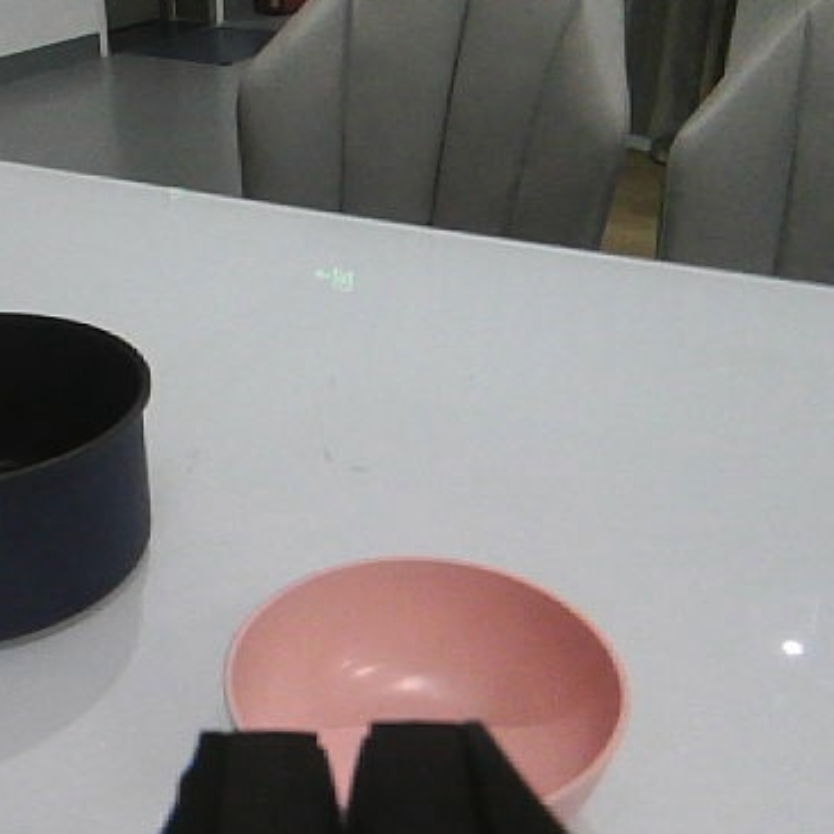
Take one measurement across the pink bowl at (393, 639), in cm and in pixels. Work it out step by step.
Actual span ~ 13.3 cm
Opposite edges: (226, 665), (626, 698)
Span in the image = sqrt((626 - 226)**2 + (698 - 665)**2) = 401 px
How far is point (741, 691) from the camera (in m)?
0.454
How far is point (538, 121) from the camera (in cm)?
129.4
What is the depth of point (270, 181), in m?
1.403
